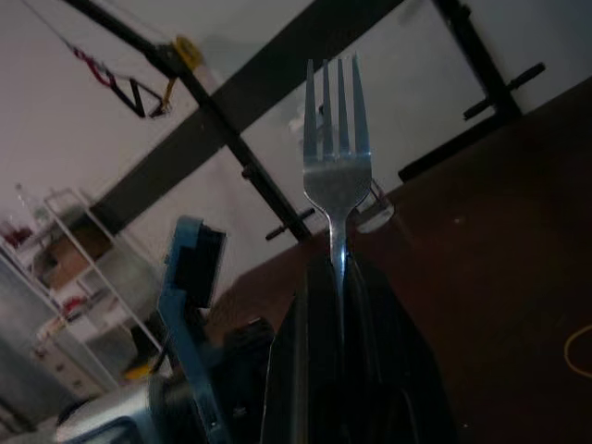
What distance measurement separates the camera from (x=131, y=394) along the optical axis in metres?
0.17

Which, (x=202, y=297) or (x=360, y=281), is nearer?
(x=360, y=281)

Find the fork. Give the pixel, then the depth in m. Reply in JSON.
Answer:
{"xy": [337, 170], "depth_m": 0.126}

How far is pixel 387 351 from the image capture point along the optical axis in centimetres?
7.2

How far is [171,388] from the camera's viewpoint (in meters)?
0.17

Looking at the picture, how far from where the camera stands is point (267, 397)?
75mm

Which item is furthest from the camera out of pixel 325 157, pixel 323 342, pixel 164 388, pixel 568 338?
pixel 568 338

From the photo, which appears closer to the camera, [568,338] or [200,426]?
[200,426]

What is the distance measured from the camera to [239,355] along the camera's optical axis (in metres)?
0.17

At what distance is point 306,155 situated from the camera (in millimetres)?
136

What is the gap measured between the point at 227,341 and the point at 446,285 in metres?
0.29

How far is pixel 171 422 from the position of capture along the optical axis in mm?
163

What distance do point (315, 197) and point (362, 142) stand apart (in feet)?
0.09

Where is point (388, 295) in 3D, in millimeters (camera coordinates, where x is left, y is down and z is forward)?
(-21, 18, 85)

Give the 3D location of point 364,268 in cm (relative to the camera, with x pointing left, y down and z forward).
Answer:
(-1.7, 1.3, 9.6)

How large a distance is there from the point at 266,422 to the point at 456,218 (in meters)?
0.48

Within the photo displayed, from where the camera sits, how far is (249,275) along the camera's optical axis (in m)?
0.87
